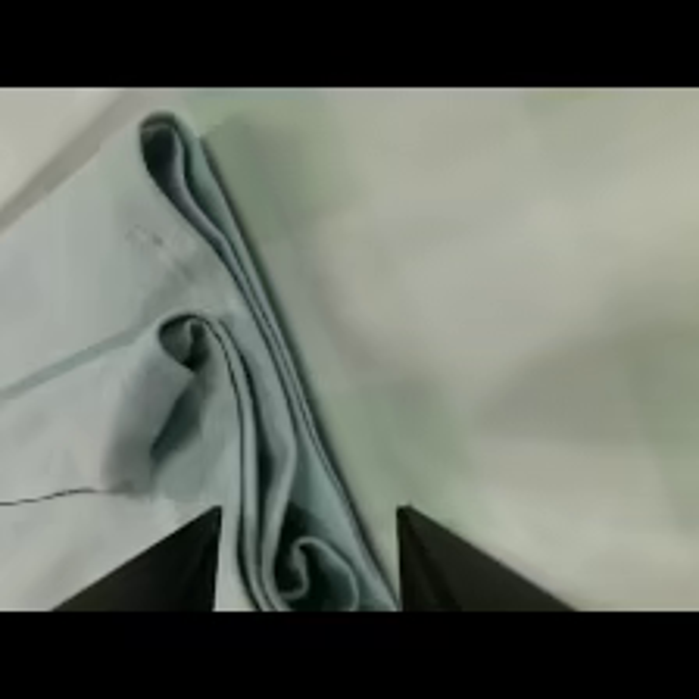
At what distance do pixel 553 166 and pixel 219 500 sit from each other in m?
0.142

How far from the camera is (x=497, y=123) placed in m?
0.139

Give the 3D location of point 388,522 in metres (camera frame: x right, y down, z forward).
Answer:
(0.025, 0.040, 0.210)

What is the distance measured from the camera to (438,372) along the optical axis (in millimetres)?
174

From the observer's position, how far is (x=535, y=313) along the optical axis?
0.151 meters

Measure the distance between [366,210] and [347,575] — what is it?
112mm

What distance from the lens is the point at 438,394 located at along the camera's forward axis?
6.99 inches

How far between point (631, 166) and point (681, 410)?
0.158ft

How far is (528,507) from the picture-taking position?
0.575 feet

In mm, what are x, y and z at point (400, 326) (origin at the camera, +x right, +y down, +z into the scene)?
(24, -15, 176)

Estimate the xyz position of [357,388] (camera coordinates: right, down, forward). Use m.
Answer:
(0.015, 0.000, 0.195)

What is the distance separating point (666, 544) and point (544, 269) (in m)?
0.066

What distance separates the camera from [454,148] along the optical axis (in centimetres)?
14.6

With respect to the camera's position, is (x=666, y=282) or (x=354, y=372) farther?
(x=354, y=372)

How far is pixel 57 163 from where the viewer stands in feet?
0.746

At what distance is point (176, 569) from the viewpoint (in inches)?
5.90

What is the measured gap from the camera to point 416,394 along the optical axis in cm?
18.2

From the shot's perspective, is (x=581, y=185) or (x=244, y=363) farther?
(x=244, y=363)

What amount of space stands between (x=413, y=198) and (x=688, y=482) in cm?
8.2

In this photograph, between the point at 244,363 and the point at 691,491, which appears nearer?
the point at 691,491

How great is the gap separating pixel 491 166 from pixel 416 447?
7.7 cm
